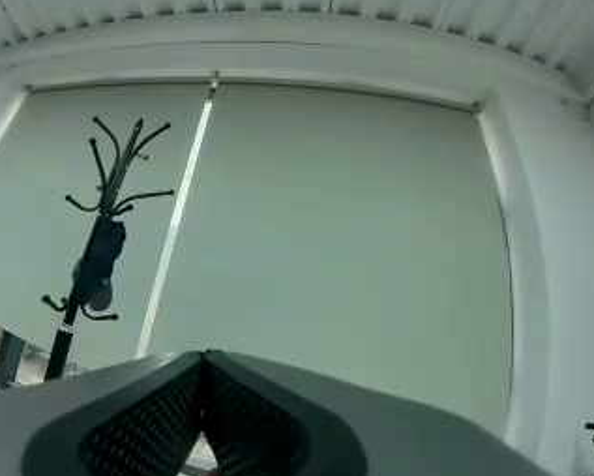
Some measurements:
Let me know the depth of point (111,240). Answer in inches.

27.4 inches

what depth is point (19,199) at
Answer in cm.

119.6 centimeters

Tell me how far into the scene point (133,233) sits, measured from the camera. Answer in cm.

123.9 centimeters

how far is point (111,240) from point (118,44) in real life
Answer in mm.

1664 millimeters

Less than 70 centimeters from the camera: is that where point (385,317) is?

no

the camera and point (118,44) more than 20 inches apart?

yes

